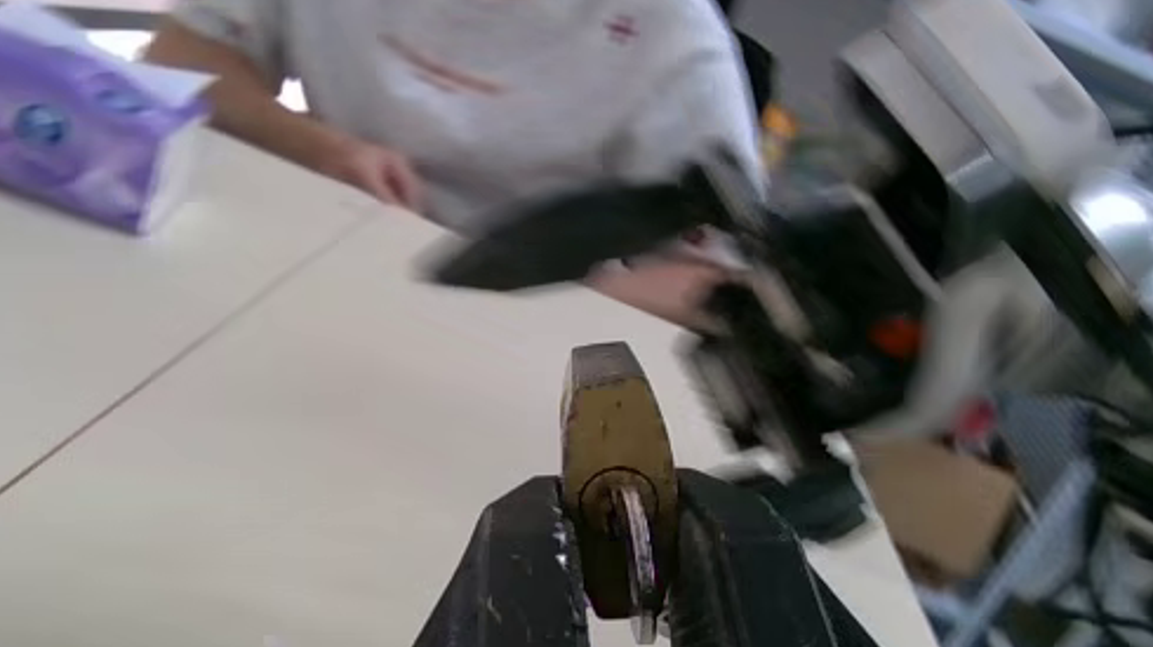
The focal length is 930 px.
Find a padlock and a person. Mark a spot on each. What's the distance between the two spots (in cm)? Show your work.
Padlock: at (615, 455), depth ≈ 9.7 cm
Person: at (502, 8), depth ≈ 77.9 cm
Difference in the image plane ≈ 36.6 cm
Depth difference = 77.9 - 9.7 = 68.2 cm
Distance = sqrt(difference in the image plane^2 + depth difference^2) = sqrt(36.6^2 + 68.2^2) = 77.4 cm
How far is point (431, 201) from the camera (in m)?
0.85
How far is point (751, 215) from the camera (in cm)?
21.0
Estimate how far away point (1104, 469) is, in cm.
28.0
